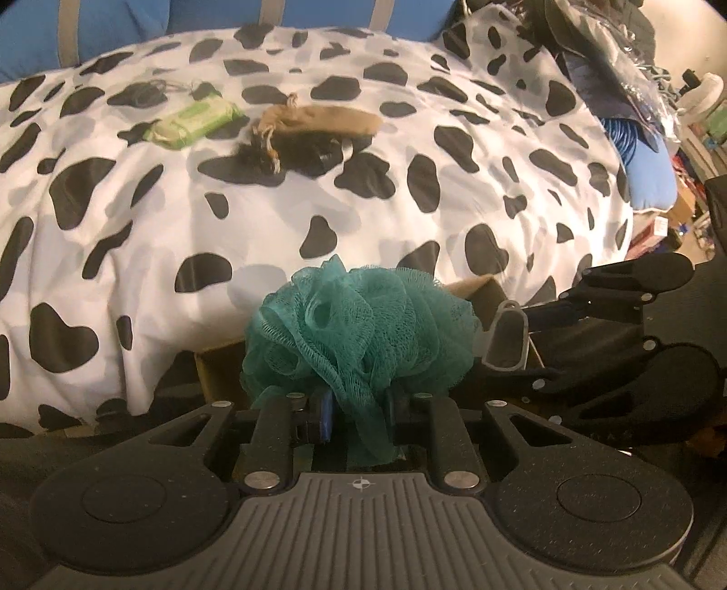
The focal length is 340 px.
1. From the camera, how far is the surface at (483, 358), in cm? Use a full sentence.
The camera depth at the surface at (483, 358) is 19.6 cm.
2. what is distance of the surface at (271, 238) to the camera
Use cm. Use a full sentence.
Along the camera's viewing axis, the surface at (271, 238) is 27.2 cm out.
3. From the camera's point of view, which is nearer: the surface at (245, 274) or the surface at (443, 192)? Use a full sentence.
For the surface at (245, 274) versus the surface at (443, 192), closer to the camera is the surface at (245, 274).
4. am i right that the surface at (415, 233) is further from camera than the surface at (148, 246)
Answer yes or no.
Yes
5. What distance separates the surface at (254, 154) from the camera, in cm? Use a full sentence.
The estimated depth of the surface at (254, 154) from the camera is 31.1 cm.
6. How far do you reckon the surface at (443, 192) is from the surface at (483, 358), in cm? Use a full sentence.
The segment joining the surface at (443, 192) and the surface at (483, 358) has a length of 22.4 cm.
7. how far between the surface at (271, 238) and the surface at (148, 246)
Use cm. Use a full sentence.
The estimated distance from the surface at (148, 246) to the surface at (271, 238) is 10.3 cm.
